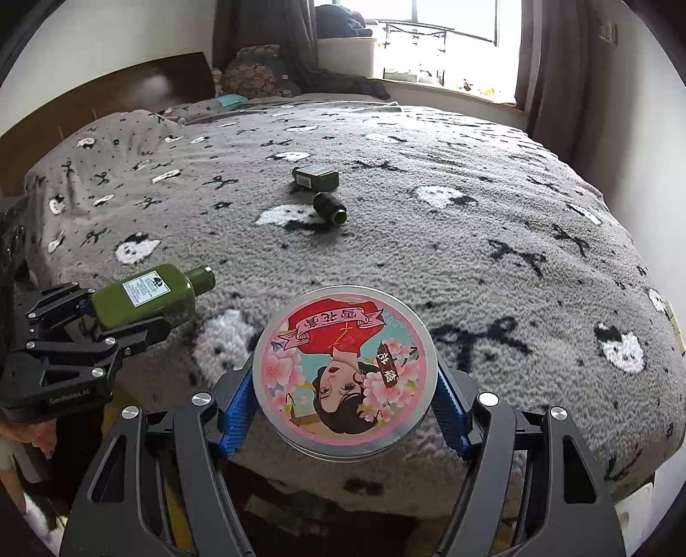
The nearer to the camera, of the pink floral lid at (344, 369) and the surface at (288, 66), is the pink floral lid at (344, 369).
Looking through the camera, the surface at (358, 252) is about 262 mm away.
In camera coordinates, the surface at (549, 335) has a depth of 177 mm.
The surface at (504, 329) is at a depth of 184 mm.
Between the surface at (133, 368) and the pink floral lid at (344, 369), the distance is 233 mm.
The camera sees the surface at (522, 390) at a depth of 146 mm.
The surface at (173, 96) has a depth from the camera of 1035 mm.
